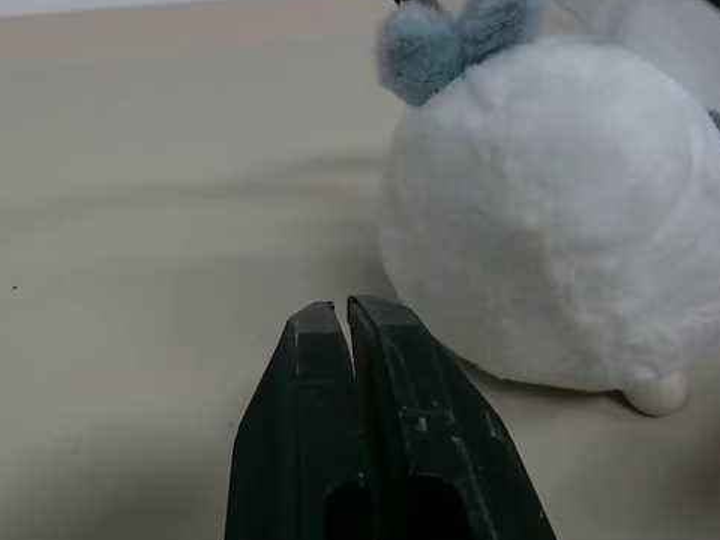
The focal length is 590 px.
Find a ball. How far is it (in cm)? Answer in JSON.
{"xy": [566, 213], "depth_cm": 11.2}
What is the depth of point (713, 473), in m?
0.128
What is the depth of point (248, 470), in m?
0.067
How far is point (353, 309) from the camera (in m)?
0.096
